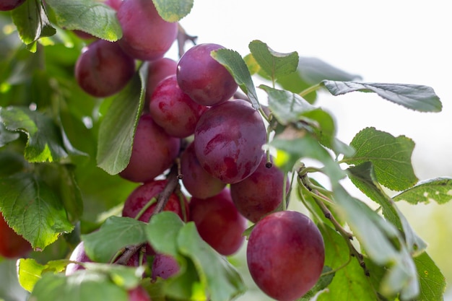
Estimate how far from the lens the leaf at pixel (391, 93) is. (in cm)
I'd estimate 43.2 cm.
